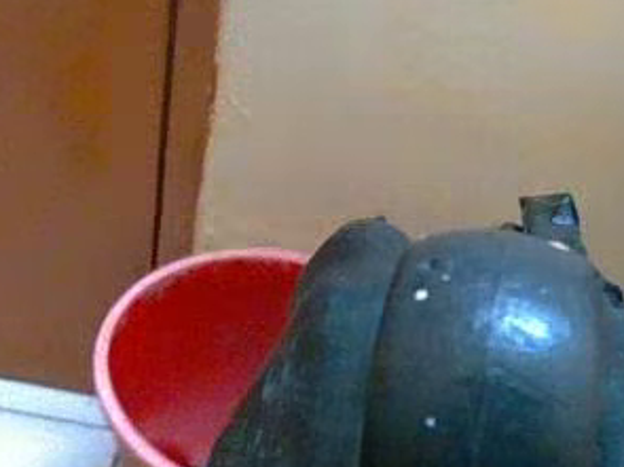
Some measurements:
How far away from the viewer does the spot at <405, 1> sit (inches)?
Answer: Depth: 25 in.
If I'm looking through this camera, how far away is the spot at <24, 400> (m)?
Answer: It's roughly 0.95 m from the lens.
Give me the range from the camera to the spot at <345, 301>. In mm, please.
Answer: 71 mm, roughly.
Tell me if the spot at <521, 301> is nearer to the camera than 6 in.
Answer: yes
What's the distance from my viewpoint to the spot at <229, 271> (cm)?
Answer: The camera is 74 cm from the spot at <229, 271>.
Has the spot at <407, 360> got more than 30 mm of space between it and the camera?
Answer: yes
